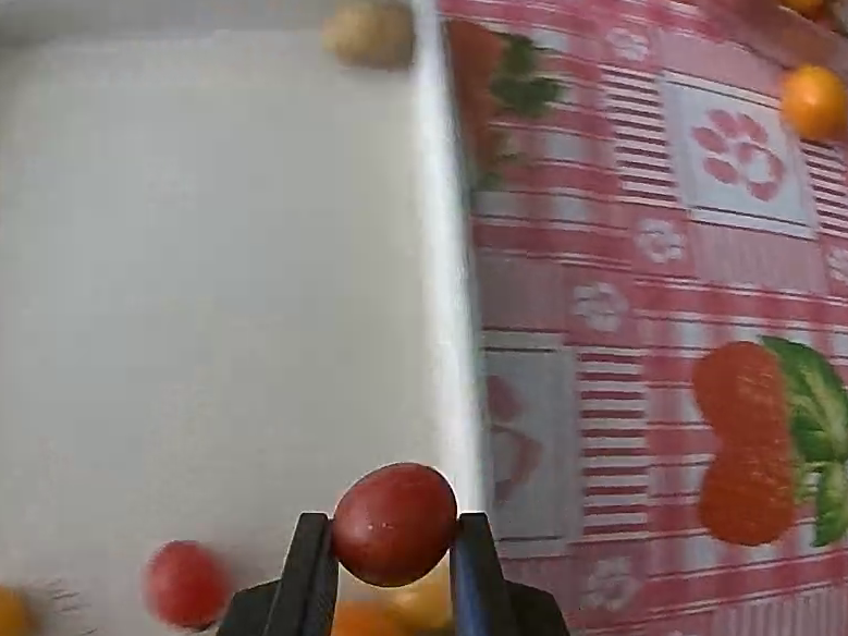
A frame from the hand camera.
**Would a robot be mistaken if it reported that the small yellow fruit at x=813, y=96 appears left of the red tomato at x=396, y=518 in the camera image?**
Yes

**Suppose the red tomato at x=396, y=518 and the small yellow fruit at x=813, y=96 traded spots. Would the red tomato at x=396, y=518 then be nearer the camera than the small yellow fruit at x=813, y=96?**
No

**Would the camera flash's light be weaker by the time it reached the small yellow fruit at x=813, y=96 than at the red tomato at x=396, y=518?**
Yes

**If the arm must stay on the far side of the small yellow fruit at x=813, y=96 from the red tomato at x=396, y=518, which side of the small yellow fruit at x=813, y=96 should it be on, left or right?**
Right

